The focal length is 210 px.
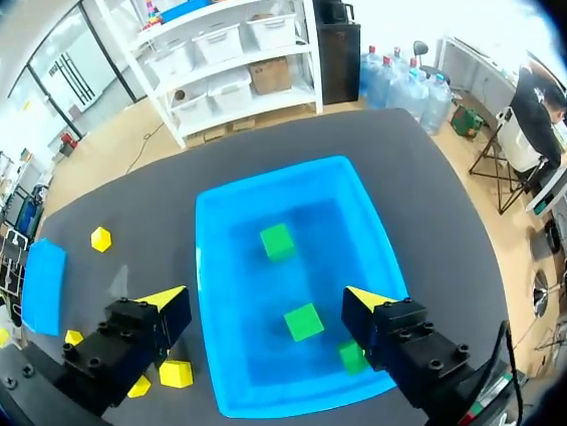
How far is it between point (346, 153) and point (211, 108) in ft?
4.560

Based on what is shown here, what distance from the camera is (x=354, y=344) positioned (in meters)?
0.157

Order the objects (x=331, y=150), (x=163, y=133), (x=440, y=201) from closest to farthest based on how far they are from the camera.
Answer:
(x=440, y=201)
(x=331, y=150)
(x=163, y=133)

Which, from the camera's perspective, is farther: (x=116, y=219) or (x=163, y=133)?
(x=163, y=133)

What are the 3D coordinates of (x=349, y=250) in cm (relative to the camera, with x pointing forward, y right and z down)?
(23.1, 7.6, 4.3)

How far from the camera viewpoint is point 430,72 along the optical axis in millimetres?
1008

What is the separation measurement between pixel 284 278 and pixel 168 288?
16.1 cm

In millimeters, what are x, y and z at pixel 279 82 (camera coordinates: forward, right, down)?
(1366, -20, -967)

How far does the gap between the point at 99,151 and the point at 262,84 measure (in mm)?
2395

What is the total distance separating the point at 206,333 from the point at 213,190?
0.143 metres

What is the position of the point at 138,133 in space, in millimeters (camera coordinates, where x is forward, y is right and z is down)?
(1867, -1618, -916)

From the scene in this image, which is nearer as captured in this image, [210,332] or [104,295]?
[210,332]

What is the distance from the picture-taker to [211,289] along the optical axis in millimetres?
179

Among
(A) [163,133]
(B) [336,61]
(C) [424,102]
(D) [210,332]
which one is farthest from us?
(A) [163,133]

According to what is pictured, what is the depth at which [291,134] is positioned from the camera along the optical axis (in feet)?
1.145

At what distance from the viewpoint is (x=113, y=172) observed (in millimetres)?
1629

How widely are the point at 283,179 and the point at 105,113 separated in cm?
404.0

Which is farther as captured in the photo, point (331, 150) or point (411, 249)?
point (331, 150)

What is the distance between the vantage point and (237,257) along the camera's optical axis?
24.8 centimetres

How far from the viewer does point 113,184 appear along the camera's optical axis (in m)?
0.379

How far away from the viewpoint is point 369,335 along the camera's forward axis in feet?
0.256

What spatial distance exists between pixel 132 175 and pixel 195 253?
0.901 feet

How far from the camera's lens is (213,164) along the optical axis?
34.2 cm
